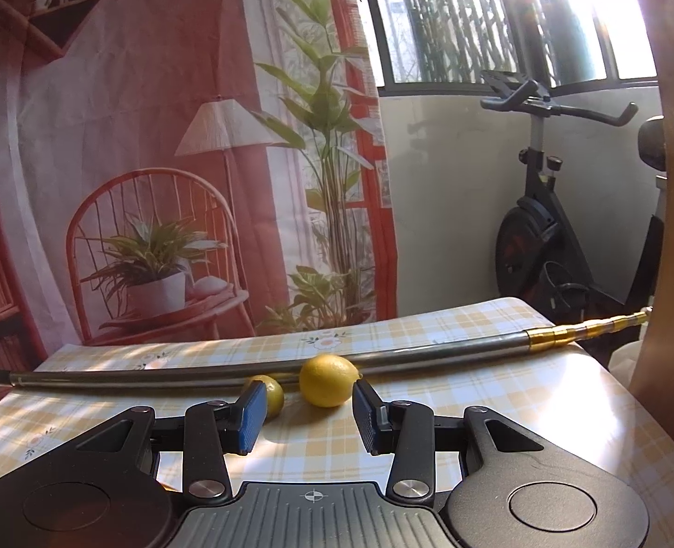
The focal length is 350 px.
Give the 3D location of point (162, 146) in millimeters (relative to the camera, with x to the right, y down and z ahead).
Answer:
(-374, -290, 657)

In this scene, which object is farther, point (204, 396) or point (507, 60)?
point (507, 60)

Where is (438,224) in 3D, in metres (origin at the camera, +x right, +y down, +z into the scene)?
(0.423, -0.209, 1.400)

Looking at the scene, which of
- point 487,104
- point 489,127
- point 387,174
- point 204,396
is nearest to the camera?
point 204,396

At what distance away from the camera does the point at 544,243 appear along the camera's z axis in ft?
3.06

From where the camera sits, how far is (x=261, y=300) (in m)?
0.88

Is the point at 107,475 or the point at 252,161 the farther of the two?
the point at 252,161

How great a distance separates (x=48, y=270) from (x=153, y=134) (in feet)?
1.24

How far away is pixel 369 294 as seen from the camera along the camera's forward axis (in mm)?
1063

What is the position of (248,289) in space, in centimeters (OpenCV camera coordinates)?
(-22.2, 3.7, 85.6)

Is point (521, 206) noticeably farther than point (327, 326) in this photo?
Yes

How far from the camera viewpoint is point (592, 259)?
975 millimetres

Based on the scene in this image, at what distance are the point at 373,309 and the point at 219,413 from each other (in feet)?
3.30

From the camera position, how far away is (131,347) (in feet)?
1.78

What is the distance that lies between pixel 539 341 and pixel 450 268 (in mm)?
1103

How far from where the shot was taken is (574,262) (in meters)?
0.84

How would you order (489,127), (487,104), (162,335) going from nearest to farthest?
(162,335) < (487,104) < (489,127)

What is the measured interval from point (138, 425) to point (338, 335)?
0.45 m

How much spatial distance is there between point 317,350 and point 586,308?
0.66m

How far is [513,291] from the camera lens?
3.870ft

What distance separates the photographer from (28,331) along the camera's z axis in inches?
21.14

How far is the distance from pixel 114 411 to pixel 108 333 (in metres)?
0.39

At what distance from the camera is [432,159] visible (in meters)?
1.34
